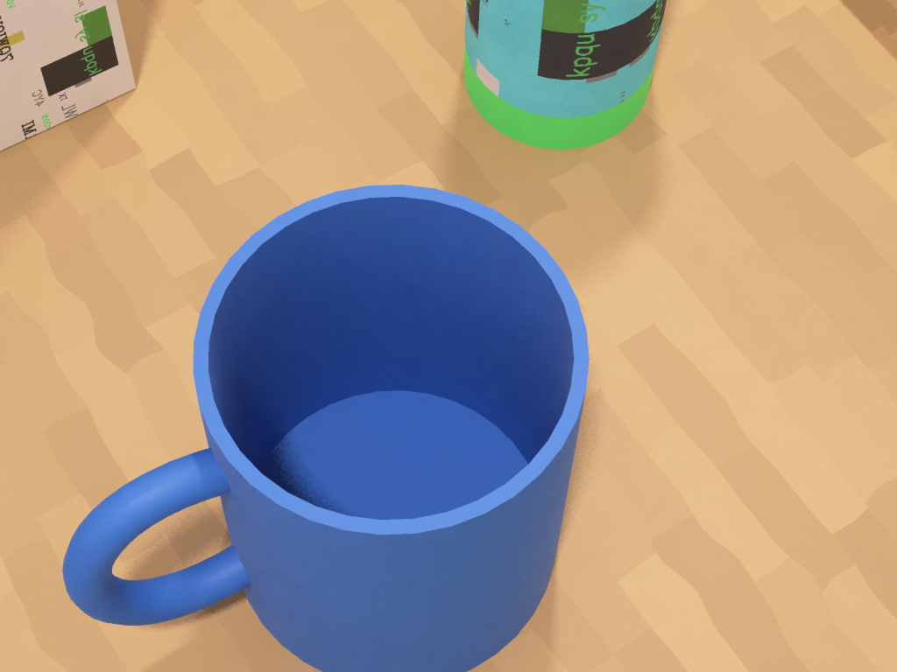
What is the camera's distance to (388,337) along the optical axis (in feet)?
1.42

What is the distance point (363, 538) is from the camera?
0.35 m

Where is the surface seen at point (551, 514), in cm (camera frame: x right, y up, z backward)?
(2.1, -3.7, -38.2)

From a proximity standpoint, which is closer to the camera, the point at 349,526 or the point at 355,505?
the point at 349,526

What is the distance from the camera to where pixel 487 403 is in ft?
1.47

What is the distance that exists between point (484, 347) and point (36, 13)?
0.467ft

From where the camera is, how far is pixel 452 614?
0.39m

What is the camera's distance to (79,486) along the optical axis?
0.45 m

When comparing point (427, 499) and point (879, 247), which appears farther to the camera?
point (879, 247)

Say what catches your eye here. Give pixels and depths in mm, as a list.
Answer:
- mug (370,417): 454 mm

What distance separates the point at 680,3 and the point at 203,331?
21.6 centimetres

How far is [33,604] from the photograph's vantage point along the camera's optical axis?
0.43m

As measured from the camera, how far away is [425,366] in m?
0.44

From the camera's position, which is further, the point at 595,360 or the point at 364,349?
the point at 595,360

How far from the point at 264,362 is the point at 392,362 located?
0.139ft

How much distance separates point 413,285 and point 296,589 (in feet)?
0.24

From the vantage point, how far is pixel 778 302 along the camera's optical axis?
18.73 inches

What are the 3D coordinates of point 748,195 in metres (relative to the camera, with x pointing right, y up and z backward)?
(0.080, 0.037, -0.491)
